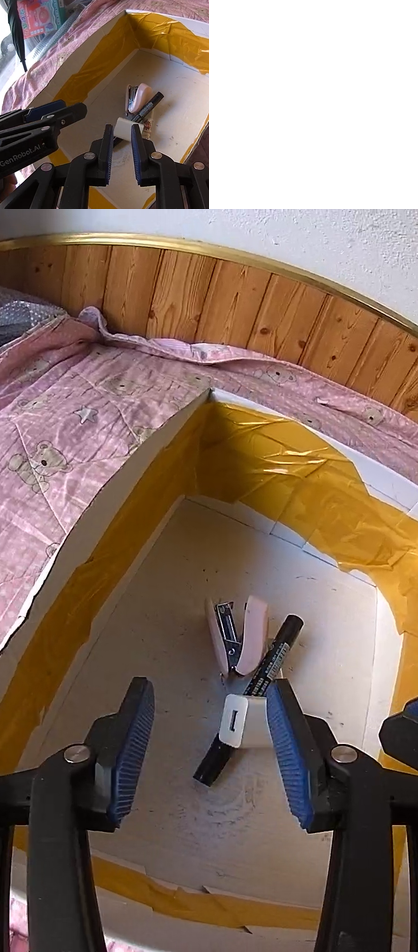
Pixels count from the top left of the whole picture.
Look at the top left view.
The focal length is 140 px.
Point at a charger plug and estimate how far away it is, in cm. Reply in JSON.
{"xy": [124, 129], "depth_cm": 21.3}
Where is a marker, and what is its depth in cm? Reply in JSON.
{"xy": [148, 109], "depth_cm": 23.4}
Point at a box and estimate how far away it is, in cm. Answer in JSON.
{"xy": [196, 26], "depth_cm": 18.3}
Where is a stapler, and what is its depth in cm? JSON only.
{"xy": [140, 99], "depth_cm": 24.2}
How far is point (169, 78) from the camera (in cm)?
28.1
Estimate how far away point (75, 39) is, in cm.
50.4
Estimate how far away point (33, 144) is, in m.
0.076
